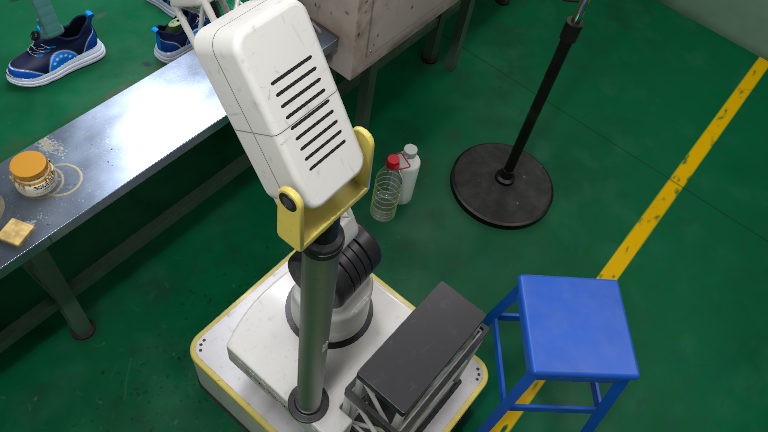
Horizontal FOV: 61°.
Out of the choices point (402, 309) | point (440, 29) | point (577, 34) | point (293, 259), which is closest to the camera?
point (293, 259)

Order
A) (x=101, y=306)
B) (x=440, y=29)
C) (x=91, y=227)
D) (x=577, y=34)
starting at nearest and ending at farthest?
(x=577, y=34), (x=101, y=306), (x=91, y=227), (x=440, y=29)

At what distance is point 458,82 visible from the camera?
2.761 m

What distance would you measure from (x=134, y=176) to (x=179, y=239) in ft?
2.664

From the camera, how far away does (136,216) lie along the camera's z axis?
7.211 feet

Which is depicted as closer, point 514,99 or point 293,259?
point 293,259

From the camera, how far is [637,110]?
9.185 feet

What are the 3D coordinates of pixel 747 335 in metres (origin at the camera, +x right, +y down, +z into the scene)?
(1.251, 0.411, 2.230)

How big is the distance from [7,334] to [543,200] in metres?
1.768

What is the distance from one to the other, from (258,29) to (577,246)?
6.362ft

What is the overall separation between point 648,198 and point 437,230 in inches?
34.38

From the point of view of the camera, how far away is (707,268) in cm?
237.0

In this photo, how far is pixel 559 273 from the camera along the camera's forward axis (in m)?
2.278

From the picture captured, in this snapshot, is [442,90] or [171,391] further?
[442,90]

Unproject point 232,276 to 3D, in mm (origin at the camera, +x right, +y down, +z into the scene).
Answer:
(-495, 198, 2115)

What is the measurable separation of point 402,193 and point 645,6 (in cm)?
182.9

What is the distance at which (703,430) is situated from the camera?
201.6cm

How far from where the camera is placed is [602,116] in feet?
9.028

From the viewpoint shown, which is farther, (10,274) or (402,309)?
(10,274)

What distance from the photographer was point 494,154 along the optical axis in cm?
249.8

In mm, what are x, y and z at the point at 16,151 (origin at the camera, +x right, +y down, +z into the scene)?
(-812, -143, 1432)

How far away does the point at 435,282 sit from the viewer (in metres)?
2.196

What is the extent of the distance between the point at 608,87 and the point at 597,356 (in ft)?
5.293
